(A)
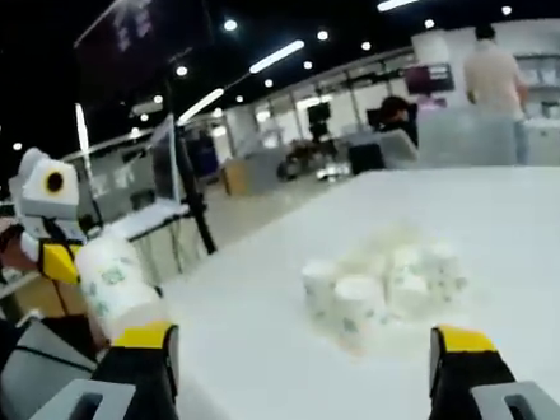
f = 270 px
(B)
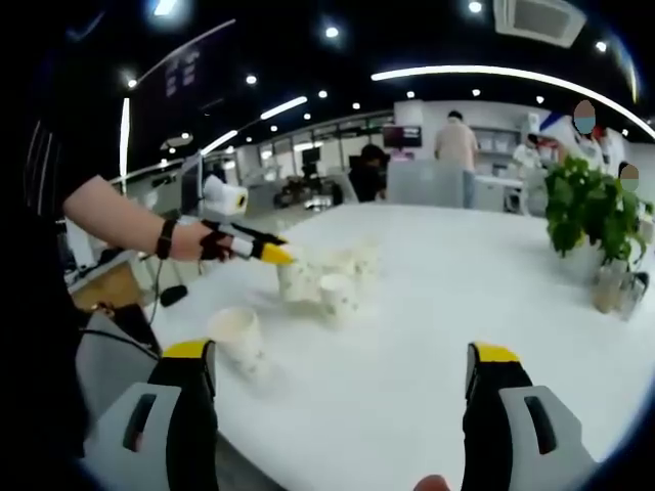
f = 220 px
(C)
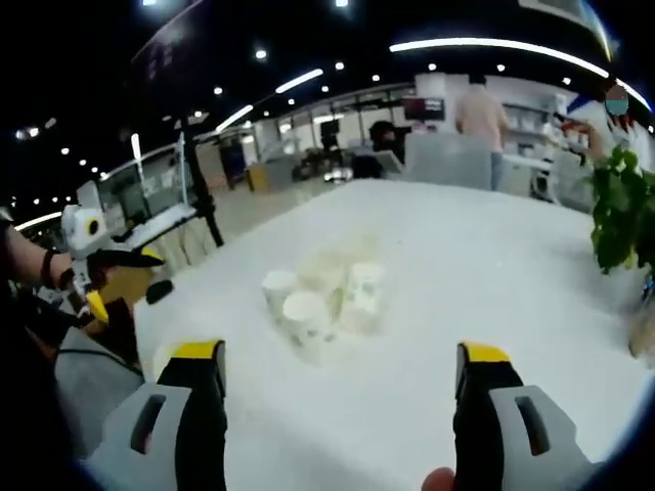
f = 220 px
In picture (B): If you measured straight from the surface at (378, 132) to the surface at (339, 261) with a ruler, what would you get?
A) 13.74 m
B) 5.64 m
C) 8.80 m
B
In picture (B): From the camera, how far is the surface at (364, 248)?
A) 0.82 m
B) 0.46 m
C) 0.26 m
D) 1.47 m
B
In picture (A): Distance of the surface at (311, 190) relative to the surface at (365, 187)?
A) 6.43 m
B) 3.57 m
B
